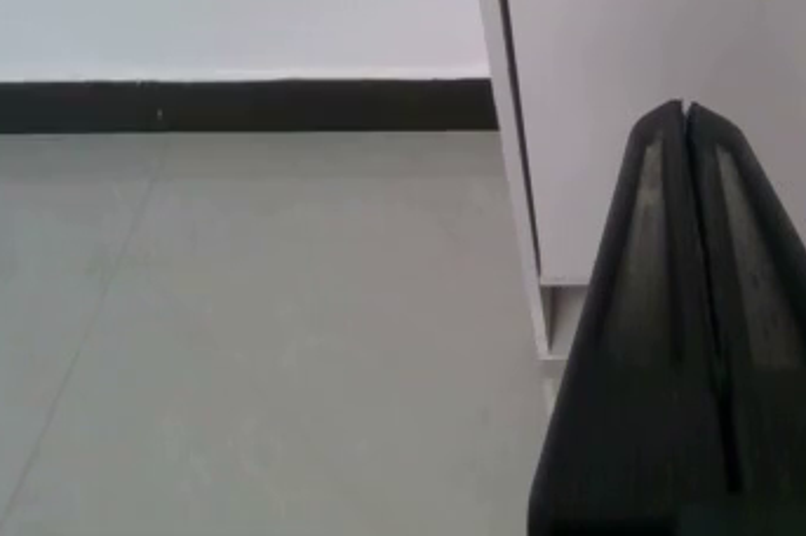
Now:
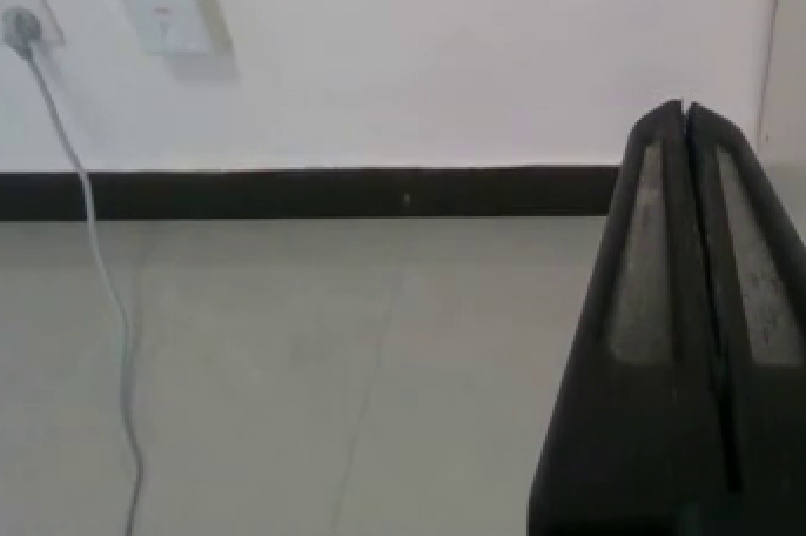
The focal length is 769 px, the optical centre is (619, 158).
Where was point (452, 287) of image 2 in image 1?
[190, 217]
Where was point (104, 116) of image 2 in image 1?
out of view
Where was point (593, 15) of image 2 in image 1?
out of view
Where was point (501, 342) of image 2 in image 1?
[232, 282]
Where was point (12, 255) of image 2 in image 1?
out of view
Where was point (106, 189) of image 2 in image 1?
out of view
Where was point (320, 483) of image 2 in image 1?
[0, 439]
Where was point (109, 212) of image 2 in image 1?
out of view
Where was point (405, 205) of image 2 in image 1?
[146, 121]
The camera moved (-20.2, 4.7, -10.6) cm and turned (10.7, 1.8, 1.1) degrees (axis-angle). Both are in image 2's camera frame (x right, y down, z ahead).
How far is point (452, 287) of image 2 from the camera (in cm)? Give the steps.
Same point in image 1: (190, 217)
Lens distortion: small
With the camera's turn undone = (190, 217) rotated by (-10.7, -1.8, -1.1) degrees = (145, 377)
Shift in x = 145 − 452 = -307 px
Pixels from centre = 145 − 619 = -474 px
Depth = (focal length × move right − pixels from centre × move ahead) / shift = (769 × (-20.2) − (-474) × (-10.6)) / (-307) = (-15533.8 − 5024.4) / (-307) = -20558.2 / (-307) = 67.0 cm
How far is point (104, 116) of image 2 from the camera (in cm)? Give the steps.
Same point in image 1: out of view, so can't triangulate
Estimated depth ≈ 63.6 cm
